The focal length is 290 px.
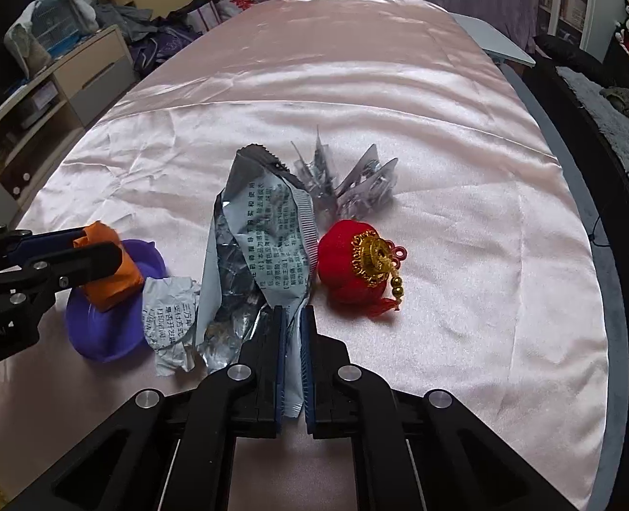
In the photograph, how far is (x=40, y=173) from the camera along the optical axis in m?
0.86

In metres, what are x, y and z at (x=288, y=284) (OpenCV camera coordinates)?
(-0.011, 0.012, 0.124)

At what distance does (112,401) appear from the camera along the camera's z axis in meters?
0.12

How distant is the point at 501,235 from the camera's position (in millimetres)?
146

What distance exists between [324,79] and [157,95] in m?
0.21

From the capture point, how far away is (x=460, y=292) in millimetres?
134

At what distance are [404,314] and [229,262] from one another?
0.08 metres

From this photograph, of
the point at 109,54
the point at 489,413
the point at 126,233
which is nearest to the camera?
the point at 489,413

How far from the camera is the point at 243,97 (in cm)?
24.9

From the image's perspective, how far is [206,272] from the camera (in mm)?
116

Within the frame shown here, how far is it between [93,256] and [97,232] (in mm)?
16

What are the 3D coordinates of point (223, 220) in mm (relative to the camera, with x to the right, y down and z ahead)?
(-39, -15, 120)

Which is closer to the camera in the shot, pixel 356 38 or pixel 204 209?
pixel 204 209

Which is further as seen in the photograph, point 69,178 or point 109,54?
point 109,54

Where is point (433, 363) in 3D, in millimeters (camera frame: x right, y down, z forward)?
(54, 48, 118)

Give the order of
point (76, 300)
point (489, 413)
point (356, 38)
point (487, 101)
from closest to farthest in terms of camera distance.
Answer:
1. point (489, 413)
2. point (76, 300)
3. point (487, 101)
4. point (356, 38)

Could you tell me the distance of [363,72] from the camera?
0.829ft

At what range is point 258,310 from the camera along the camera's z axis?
0.405 feet

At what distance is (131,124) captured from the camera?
25.4cm

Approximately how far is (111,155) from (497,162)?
0.34 metres

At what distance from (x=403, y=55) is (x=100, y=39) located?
5.130ft

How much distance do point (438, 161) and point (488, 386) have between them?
14.1cm

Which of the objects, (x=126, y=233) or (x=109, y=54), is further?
(x=109, y=54)
